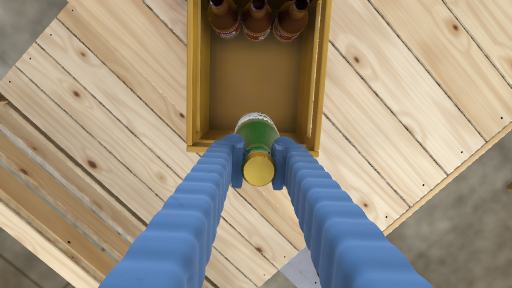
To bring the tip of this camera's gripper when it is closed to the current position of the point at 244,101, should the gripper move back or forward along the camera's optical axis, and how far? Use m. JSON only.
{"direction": "forward", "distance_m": 0.439}

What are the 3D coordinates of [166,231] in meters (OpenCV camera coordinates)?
(-0.033, 0.033, 0.115)

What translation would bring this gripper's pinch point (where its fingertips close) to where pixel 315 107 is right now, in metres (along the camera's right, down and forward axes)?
(0.101, -0.080, 0.229)

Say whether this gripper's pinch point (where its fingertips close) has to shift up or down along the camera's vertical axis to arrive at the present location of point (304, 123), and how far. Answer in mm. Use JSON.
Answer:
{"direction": "up", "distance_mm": 59}

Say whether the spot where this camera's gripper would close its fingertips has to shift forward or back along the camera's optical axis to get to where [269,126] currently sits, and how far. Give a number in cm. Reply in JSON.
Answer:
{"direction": "forward", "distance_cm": 5.1}

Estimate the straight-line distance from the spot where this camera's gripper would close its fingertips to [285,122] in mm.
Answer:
461

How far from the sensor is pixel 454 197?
1657 mm

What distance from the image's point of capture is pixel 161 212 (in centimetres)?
12.9

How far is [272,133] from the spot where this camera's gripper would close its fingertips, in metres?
0.052

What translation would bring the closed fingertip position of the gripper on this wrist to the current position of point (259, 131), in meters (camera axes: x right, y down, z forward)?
(0.002, -0.030, 0.031)

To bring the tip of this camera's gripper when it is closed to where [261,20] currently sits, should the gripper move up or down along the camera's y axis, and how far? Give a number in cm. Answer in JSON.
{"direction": "up", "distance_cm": 23.8}

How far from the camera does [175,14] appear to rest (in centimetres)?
71.0

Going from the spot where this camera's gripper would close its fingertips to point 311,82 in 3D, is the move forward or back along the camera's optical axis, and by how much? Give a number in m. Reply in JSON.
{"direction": "forward", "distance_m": 0.294}

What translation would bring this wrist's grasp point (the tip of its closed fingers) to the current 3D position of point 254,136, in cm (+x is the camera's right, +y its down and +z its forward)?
(-0.3, -2.4, 2.1)

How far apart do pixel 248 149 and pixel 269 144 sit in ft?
0.093

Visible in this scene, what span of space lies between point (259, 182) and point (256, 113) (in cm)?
18.6

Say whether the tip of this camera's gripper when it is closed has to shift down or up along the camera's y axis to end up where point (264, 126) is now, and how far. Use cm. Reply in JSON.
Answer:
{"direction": "up", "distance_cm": 3.6}

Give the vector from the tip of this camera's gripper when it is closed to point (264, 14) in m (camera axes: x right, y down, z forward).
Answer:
(0.013, -0.242, 0.232)

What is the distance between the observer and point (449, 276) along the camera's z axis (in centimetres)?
174.6

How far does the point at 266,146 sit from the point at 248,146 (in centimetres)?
1.8
